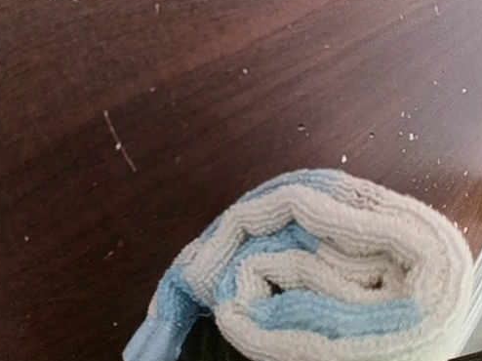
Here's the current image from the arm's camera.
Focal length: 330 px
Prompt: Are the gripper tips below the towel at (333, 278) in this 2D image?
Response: yes

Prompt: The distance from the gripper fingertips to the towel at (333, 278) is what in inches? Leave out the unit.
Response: 1.7

